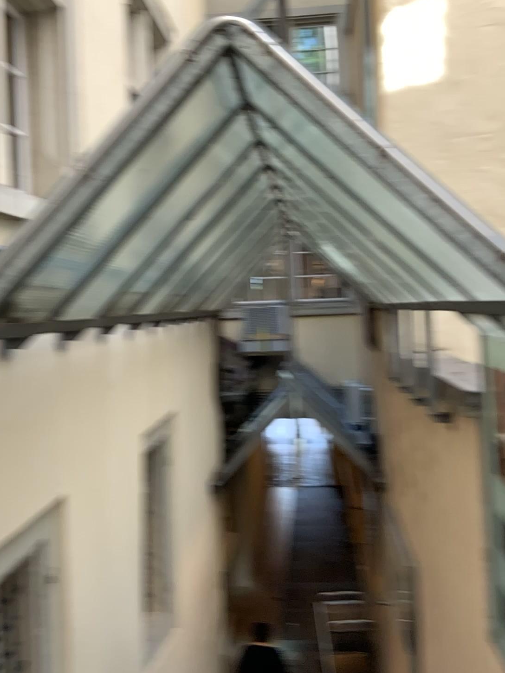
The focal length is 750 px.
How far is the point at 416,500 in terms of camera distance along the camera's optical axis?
4.45 metres

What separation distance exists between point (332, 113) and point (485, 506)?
176 cm

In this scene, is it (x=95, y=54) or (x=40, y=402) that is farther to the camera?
(x=95, y=54)

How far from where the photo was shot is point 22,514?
2.94 metres

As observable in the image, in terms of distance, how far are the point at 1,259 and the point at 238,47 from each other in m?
0.89

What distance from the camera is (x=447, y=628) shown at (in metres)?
3.79

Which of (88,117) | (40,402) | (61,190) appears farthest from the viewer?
(88,117)

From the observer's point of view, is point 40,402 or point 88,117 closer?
point 40,402

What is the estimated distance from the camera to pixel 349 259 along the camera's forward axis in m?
3.72

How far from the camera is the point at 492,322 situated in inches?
98.2

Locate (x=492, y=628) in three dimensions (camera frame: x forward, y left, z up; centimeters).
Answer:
(294, -93, -113)

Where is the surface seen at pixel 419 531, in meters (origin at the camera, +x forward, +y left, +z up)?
(4.35, -0.96, -1.12)

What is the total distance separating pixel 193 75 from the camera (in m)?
2.07

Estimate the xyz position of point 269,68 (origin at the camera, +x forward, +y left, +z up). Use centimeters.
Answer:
(203, -5, 74)

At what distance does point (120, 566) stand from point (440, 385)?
1914 millimetres

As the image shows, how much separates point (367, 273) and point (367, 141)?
68.5 inches

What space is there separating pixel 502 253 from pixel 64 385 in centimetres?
217

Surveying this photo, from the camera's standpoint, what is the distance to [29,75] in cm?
357

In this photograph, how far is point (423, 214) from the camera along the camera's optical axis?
2.01m

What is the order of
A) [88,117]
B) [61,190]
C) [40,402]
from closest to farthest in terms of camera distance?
[61,190] < [40,402] < [88,117]

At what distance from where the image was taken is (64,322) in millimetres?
2904

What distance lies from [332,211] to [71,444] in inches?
64.2
